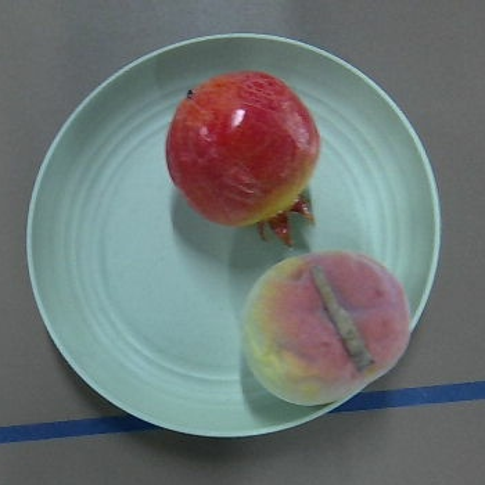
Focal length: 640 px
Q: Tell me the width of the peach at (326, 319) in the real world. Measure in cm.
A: Roughly 8.1 centimetres.
